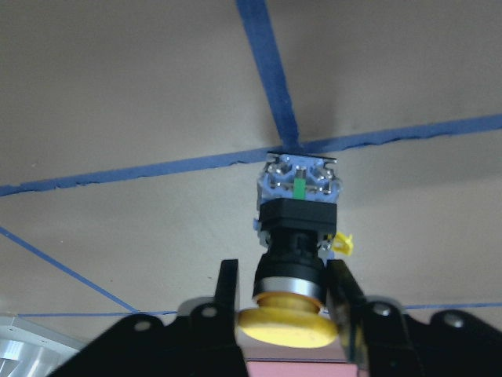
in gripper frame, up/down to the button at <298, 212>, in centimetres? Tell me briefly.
Roughly 3.0 centimetres up.

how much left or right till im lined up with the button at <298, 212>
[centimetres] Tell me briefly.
Should be 0.5 centimetres to the right.

